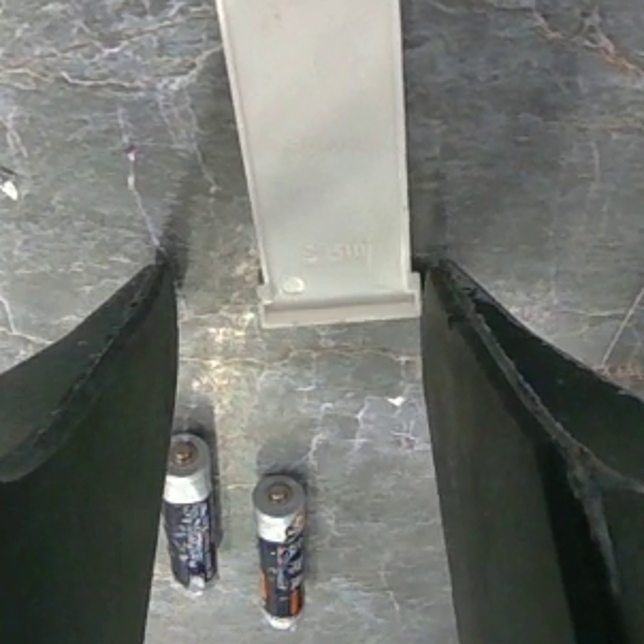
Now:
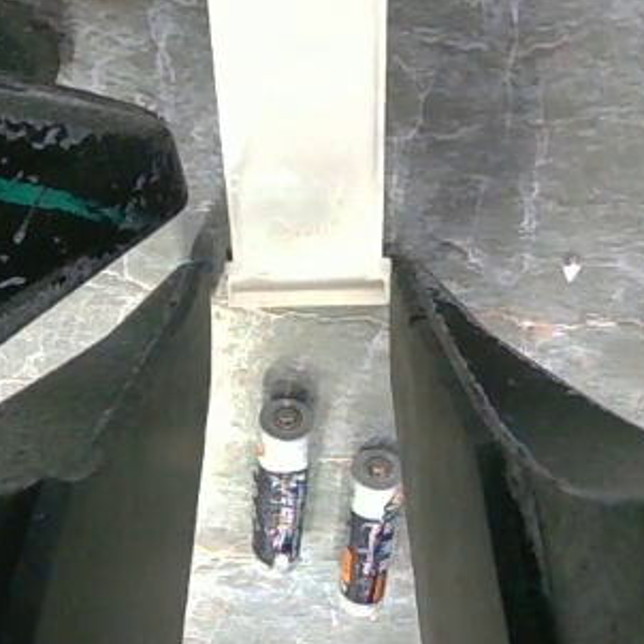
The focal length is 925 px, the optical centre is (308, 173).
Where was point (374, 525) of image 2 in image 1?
[279, 547]
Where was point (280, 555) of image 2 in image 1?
[195, 576]
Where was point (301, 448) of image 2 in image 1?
[198, 481]
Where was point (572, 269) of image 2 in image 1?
hidden
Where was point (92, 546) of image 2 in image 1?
on the gripper
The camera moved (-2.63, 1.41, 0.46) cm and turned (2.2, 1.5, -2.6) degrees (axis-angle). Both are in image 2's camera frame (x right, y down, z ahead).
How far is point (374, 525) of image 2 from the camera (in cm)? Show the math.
In image 1: (279, 547)
Lens distortion: small
With the camera's turn undone = (279, 547) rotated by (-2.2, -1.5, 2.6) degrees = (236, 587)
Parallax in x = 236 - 374 = -138 px
Pixels from centre = 236 - 308 = -72 px
Depth = (focal length × move right - pixels from centre × move ahead) / parallax = (925 × (-2.63) - (-72) × 0.46) / (-138) = (-2432.75 - (-33.12)) / (-138) = -2399.63 / (-138) = 17.4 cm
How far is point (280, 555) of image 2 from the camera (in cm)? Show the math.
In image 1: (195, 576)
Lens distortion: small
With the camera's turn undone = (195, 576) rotated by (-2.2, -1.5, 2.6) degrees = (149, 614)
Parallax in x = 149 - 280 = -131 px
Pixels from centre = 149 - 308 = -159 px
Depth = (focal length × move right - pixels from centre × move ahead) / parallax = (925 × (-2.63) - (-159) × 0.46) / (-131) = (-2432.75 - (-73.14)) / (-131) = -2359.61 / (-131) = 18.0 cm
